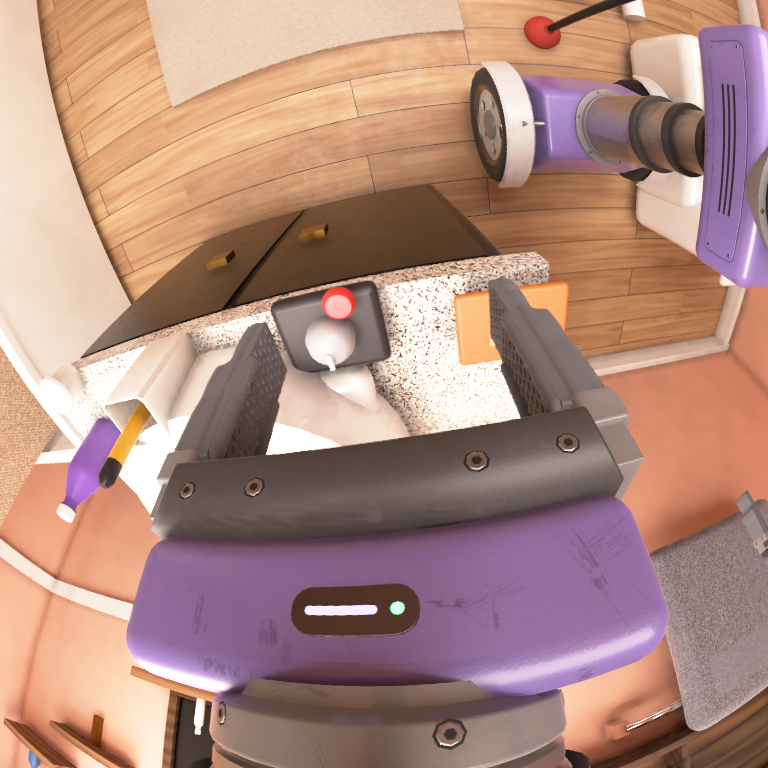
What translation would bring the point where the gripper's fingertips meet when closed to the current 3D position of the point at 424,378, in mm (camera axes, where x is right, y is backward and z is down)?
(56, -320, 17)

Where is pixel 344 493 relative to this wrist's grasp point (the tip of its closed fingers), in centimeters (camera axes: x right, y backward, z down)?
(-0.5, 9.0, 4.4)

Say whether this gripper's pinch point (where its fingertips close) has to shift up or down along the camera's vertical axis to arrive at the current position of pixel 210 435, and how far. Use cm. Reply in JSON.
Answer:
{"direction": "down", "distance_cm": 4.0}

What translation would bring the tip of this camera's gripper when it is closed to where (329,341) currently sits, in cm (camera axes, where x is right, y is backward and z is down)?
(-5.3, -20.2, -1.8)

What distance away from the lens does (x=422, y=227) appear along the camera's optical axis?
588 millimetres

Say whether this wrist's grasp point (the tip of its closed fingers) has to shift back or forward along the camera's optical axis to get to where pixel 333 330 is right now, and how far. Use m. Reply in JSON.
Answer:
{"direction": "forward", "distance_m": 0.202}

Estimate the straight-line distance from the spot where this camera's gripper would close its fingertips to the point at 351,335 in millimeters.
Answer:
219

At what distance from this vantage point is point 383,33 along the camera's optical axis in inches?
26.75

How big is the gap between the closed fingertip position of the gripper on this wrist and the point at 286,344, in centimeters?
26.4

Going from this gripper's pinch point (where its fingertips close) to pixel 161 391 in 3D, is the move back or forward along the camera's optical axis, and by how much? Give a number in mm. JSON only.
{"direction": "forward", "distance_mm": 194}

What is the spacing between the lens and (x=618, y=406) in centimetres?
7.2

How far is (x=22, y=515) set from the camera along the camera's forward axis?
0.952 meters

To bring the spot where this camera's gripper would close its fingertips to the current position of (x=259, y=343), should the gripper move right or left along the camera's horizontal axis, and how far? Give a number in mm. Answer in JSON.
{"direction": "left", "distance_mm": 49}

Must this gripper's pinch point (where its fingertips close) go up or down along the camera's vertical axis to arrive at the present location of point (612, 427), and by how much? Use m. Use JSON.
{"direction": "down", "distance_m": 0.035}

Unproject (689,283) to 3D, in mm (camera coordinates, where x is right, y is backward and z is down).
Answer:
(1430, -1189, -471)

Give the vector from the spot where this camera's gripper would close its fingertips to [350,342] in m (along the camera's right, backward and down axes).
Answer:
(-0.033, -0.214, -0.018)

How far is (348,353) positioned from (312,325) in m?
0.048

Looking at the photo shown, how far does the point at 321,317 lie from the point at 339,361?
5.0 centimetres

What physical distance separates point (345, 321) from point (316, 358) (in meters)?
0.049

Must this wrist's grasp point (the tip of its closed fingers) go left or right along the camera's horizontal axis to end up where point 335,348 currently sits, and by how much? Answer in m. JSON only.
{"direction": "left", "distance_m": 0.048}
